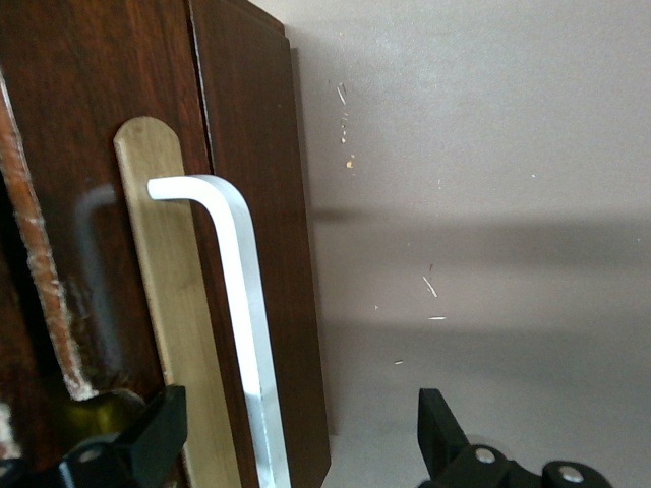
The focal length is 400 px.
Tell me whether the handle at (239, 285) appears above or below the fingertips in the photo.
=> above
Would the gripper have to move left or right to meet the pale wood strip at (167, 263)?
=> left
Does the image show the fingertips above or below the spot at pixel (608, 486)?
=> above
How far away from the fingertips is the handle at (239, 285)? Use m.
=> 0.062 m
